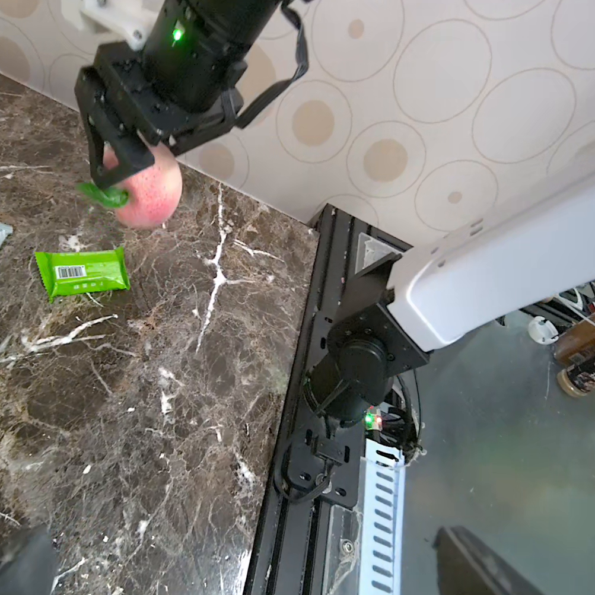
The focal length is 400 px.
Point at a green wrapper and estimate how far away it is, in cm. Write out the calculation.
Position in the image: (81, 272)
Edge pixels: (42, 277), (124, 263)
Apparent size = √((124 − 42)² + (277 − 263)²) = 83 px
Actual size ≈ 7.8 cm
Distance = focal length × actual size ÷ apparent size = 400 × 7.8 ÷ 83 = 37.6 cm
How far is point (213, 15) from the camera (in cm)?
22.6
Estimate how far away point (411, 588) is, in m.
0.340
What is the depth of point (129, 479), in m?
0.318
